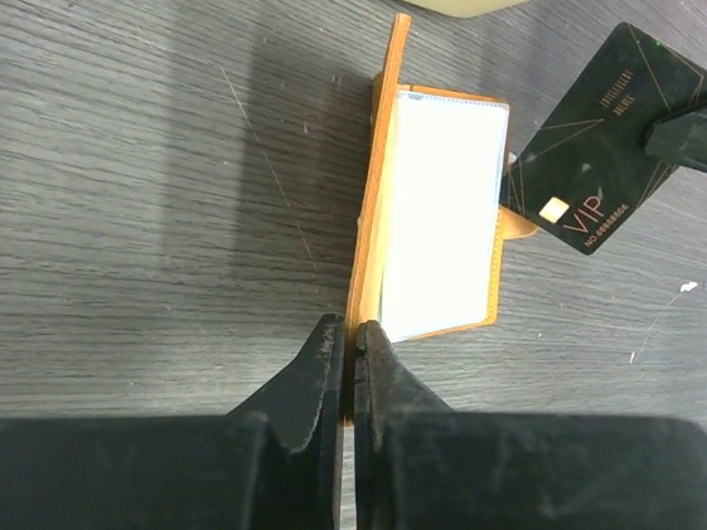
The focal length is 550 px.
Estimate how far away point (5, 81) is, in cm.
13.8
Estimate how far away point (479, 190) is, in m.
0.223
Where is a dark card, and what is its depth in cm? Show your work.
Location: (584, 178)
Endpoints: (560, 103), (664, 180)
Apparent size = √((664 - 560)² + (180 - 103)²) = 129 px
Real size ≈ 5.2 cm
Depth = focal length × real size / apparent size = 550 × 5.2 / 129 = 22.2 cm
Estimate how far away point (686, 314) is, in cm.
40.7
